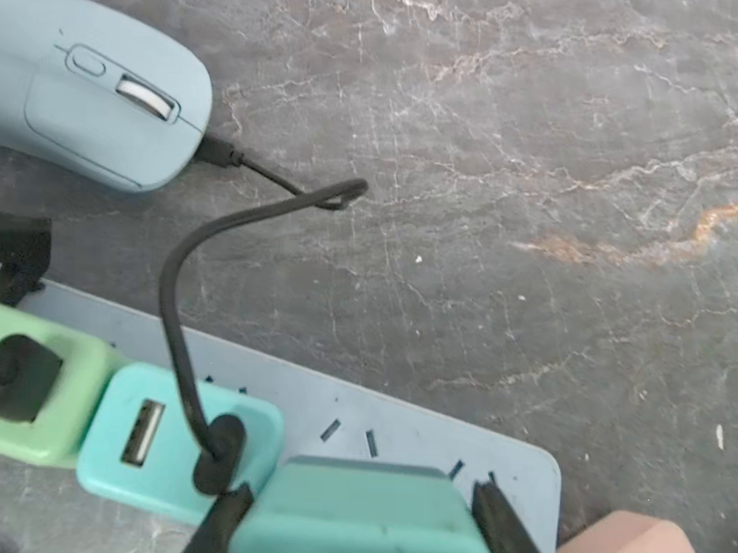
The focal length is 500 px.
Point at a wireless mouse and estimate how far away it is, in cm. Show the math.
Location: (52, 78)
Opposite edges: (36, 156), (88, 1)
Span in pixels = sqrt((88 - 36)^2 + (156 - 1)^2) = 163 px
Real span: about 5.5 cm
Distance = focal length * real span / span in pixels = 500 * 5.5 / 163 = 16.9 cm
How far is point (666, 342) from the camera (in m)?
0.22
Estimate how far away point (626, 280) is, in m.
0.22
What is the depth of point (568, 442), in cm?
19.7
